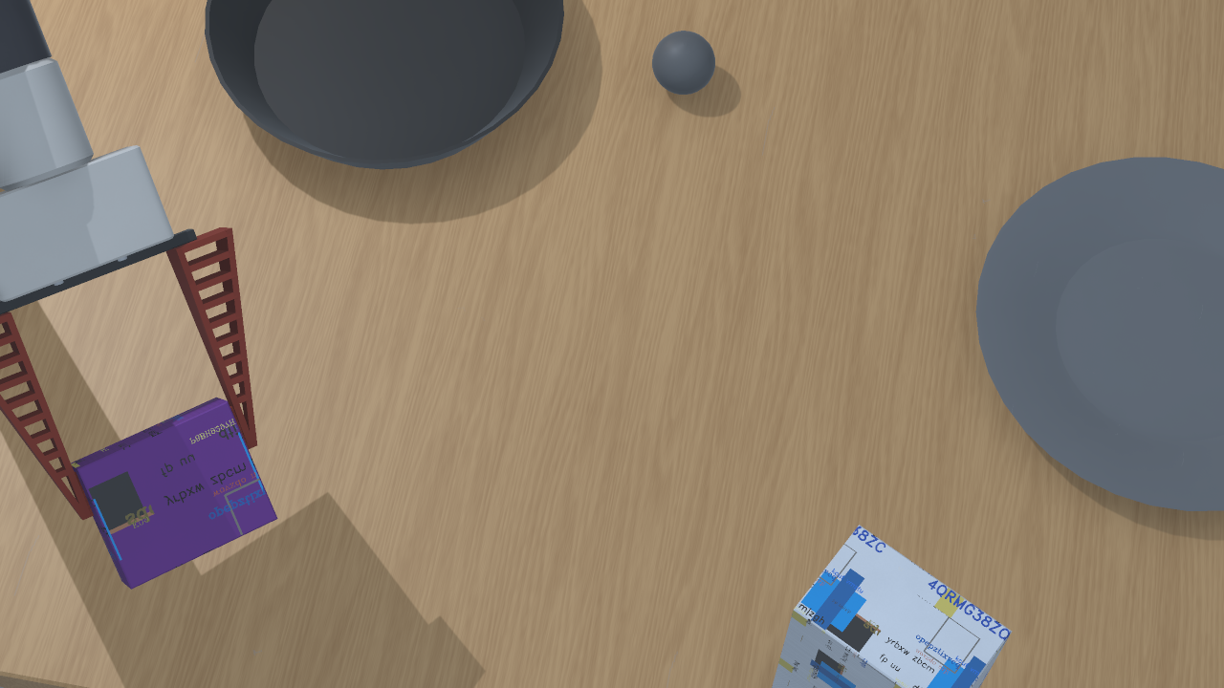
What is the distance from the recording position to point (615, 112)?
1.38 m

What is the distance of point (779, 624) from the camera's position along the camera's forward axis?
121.5 cm

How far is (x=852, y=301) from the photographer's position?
1.31 metres

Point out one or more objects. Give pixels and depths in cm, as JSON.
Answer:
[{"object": "ball", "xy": [684, 62], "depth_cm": 135.2}]

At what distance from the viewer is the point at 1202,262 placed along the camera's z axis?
132.8 centimetres

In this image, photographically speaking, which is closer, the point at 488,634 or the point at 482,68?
the point at 488,634

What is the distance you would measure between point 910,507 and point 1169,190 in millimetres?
288

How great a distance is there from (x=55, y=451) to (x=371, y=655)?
10.07 inches

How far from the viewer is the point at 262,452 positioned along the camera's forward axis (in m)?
1.26

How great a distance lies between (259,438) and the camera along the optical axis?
1.26m

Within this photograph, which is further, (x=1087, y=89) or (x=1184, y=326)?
(x=1087, y=89)

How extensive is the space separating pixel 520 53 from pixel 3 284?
0.49m

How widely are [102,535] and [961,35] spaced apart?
0.69 meters

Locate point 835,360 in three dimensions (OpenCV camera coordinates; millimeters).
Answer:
(142, 11, 1296)

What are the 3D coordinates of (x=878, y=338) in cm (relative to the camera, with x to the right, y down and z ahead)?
(17.1, -0.3, 130.3)

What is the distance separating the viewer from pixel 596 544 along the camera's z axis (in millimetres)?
1236

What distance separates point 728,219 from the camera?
134.2 centimetres
